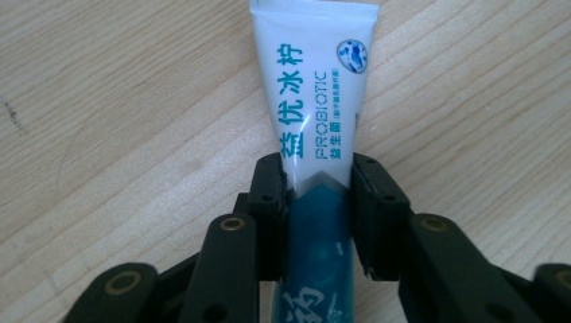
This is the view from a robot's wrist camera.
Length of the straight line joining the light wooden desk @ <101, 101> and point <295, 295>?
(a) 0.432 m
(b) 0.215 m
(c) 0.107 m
c
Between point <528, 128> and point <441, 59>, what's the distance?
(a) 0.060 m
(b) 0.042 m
b
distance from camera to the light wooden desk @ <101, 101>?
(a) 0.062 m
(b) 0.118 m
b
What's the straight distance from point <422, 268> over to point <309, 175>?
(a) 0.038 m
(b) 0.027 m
a
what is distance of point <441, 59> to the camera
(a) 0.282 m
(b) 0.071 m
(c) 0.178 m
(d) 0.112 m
d
